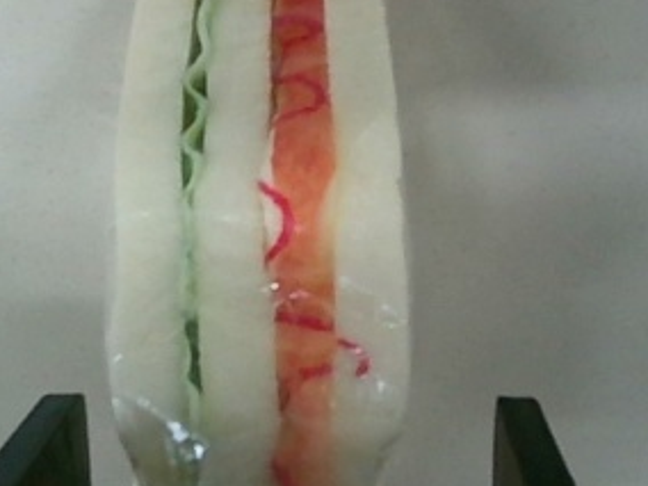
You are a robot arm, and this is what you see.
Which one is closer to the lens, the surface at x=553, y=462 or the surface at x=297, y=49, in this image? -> surface at x=553, y=462
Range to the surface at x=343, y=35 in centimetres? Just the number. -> 16.1
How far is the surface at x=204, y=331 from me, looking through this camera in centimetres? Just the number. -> 14.3
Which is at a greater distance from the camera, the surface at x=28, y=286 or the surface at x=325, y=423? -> surface at x=28, y=286
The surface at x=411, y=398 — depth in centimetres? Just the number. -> 22.4
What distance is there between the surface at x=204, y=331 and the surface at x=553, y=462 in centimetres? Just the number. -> 5.6
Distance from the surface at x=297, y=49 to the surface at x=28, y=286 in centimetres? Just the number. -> 9.5
